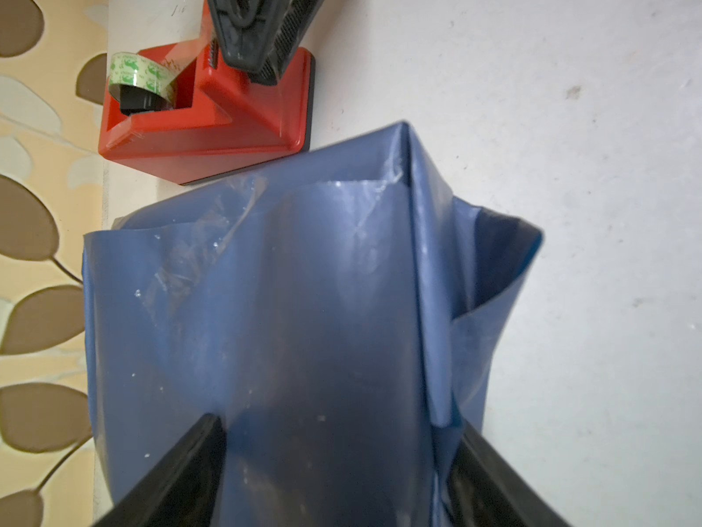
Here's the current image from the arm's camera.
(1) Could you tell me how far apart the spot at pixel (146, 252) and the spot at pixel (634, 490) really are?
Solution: 19.1cm.
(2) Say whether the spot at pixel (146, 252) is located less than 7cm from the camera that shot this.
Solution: No.
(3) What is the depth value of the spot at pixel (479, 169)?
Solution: 13.0cm.
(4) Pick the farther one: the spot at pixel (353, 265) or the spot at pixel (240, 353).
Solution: The spot at pixel (240, 353).
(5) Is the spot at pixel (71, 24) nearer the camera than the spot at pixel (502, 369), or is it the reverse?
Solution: The spot at pixel (502, 369).
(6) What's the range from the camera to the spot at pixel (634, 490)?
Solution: 9.8cm.
